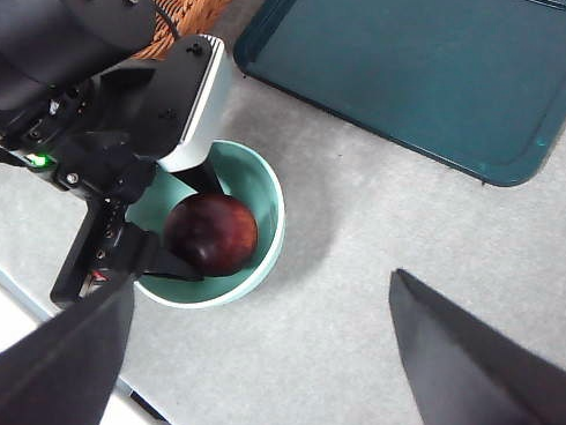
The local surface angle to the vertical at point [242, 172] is 23 deg.
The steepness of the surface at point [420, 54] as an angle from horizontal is 1 deg.
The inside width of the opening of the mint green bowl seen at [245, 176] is 4.1 inches.
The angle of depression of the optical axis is 66 deg.
